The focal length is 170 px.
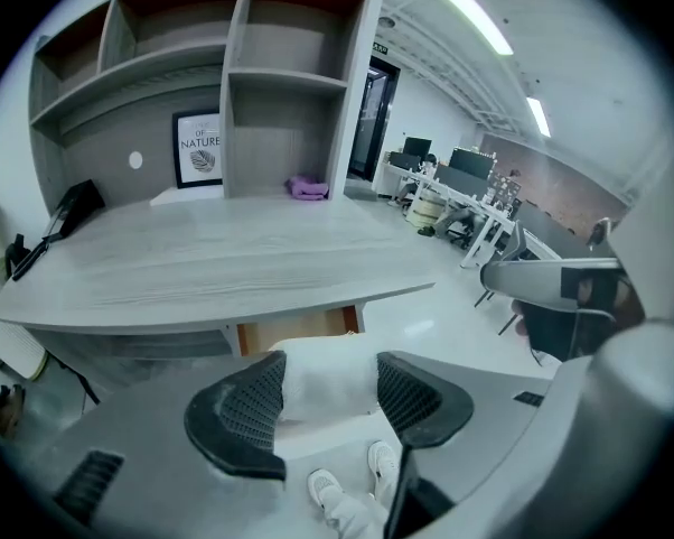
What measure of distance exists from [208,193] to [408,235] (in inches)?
92.27

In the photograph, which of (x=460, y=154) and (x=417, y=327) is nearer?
(x=417, y=327)

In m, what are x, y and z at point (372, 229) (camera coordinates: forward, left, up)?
(0.315, -0.068, 0.077)

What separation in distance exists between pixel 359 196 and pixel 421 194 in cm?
121.1

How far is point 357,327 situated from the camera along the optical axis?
260 mm

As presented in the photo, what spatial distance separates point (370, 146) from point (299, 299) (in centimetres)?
371.4

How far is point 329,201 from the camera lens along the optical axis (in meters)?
0.408

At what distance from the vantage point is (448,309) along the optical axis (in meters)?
1.247

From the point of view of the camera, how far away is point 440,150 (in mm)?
3047

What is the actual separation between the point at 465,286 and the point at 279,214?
192.7cm

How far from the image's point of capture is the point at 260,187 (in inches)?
16.38

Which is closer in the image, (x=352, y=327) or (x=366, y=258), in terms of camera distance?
(x=366, y=258)

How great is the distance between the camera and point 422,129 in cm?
264.6

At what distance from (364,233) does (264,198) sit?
9.61 inches

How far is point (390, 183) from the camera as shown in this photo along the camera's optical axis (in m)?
3.312

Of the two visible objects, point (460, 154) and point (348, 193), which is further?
point (348, 193)

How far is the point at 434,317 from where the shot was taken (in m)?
1.168

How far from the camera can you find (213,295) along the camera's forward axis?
0.448 feet

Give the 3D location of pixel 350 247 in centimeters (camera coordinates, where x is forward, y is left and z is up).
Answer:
(24.8, -2.1, 3.3)

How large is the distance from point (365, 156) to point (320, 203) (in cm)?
347.9

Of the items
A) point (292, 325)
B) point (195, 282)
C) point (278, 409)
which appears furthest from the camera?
point (292, 325)

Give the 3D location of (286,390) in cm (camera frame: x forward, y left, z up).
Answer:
(10.1, 3.5, -8.6)

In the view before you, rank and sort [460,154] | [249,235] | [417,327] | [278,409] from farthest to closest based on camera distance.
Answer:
[460,154]
[417,327]
[249,235]
[278,409]
